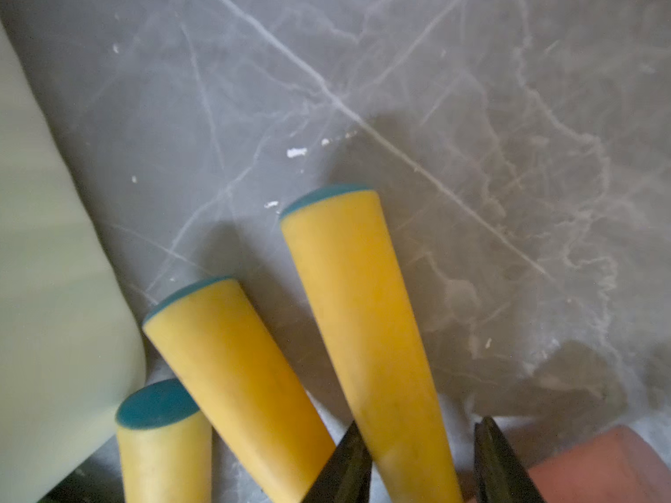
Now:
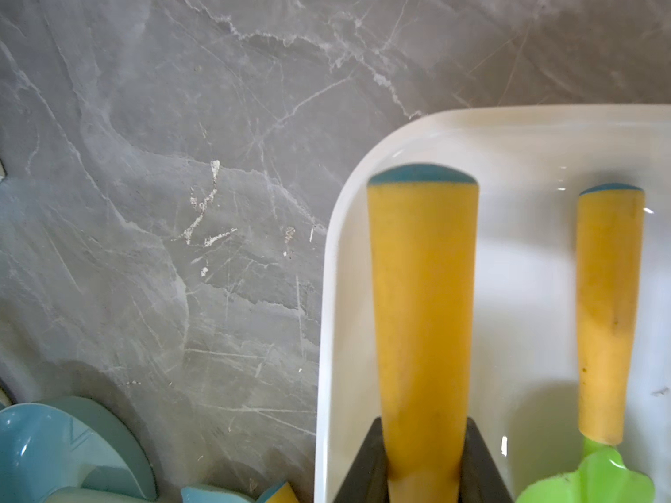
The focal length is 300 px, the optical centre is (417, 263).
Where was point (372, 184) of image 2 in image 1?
moved
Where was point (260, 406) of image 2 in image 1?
out of view
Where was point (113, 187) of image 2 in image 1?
out of view
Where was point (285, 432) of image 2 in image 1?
out of view
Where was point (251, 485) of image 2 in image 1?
out of view
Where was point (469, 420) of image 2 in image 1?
moved
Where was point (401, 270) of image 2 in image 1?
moved
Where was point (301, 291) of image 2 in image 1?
out of view
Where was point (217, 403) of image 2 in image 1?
out of view
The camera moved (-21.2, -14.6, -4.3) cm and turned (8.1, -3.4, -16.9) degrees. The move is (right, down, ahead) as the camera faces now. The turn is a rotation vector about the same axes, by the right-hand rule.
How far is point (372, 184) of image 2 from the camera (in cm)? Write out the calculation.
Match in image 1: it moved, so can't triangulate
Estimated depth ≈ 6.4 cm
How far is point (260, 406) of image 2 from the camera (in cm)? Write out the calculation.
Match in image 1: out of view, so can't triangulate
Estimated depth ≈ 21.2 cm
